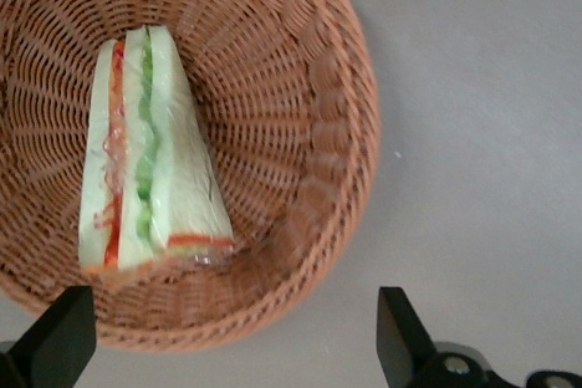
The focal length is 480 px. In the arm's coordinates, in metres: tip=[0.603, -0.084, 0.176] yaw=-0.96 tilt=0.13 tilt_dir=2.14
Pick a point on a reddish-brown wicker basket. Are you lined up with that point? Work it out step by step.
Reddish-brown wicker basket: at (285, 21)
Where the gripper would land: (287, 179)
Error right in the image ≈ 0.001 m
Error up in the image ≈ 0.102 m
Image right, in the arm's axes = (cos(yaw), sin(yaw)) = (cos(-0.96), sin(-0.96)) = (0.574, -0.819)
Image up, in the arm's axes = (-sin(yaw), cos(yaw)) = (0.819, 0.574)
Move = error right × image right + error up × image up = 0.001 × (0.574, -0.819) + 0.102 × (0.819, 0.574) = (0.084, 0.058) m
Target = tip + move = (0.603, -0.084) + (0.084, 0.058) = (0.687, -0.026) m
Length of the move = √(0.084² + 0.058²) = 0.102 m
Lined up (within 0.02 m)? 0.102 ≥ 0.02, so no
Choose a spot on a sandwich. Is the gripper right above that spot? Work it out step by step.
Sandwich: at (146, 158)
Where the gripper would land: (287, 179)
Error right in the image ≈ -0.061 m
Error up in the image ≈ 0.032 m
Image right, in the arm's axes = (cos(yaw), sin(yaw)) = (cos(-0.96), sin(-0.96)) = (0.574, -0.819)
Image up, in the arm's axes = (-sin(yaw), cos(yaw)) = (0.819, 0.574)
Move = error right × image right + error up × image up = -0.061 × (0.574, -0.819) + 0.032 × (0.819, 0.574) = (-0.009, 0.068) m
Target = tip + move = (0.603, -0.084) + (-0.009, 0.068) = (0.594, -0.016) m
Length of the move = √((-0.009)² + 0.068²) = 0.069 m
Lined up (within 0.02 m)? 0.069 ≥ 0.02, so no
